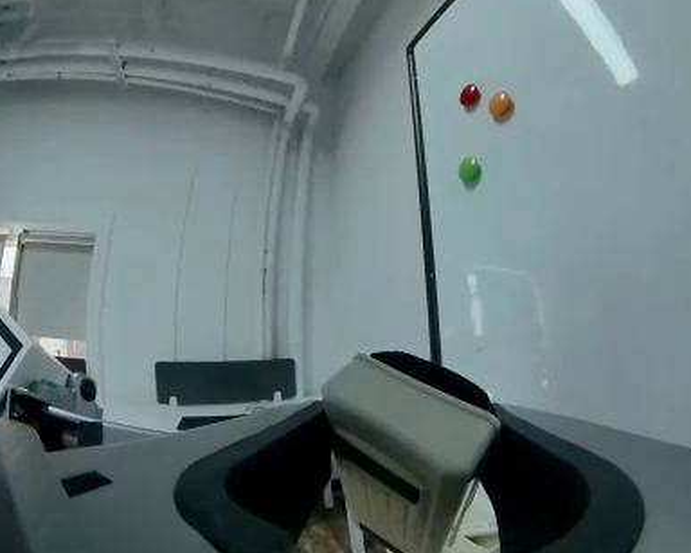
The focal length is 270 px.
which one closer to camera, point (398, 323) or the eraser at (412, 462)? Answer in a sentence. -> The nearer to the camera, of point (398, 323) and the eraser at (412, 462), is the eraser at (412, 462).
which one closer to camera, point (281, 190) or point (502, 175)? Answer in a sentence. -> The nearer to the camera, of point (281, 190) and point (502, 175), is point (502, 175).
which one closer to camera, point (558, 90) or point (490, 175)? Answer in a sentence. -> The nearer to the camera, of point (558, 90) and point (490, 175), is point (558, 90).
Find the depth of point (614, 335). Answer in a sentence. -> The camera is separated from point (614, 335) by 13.1 cm.
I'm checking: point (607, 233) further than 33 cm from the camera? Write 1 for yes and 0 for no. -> 0
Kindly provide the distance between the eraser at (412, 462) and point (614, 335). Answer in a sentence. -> distance from the eraser at (412, 462) to point (614, 335) is roughly 18.4 cm
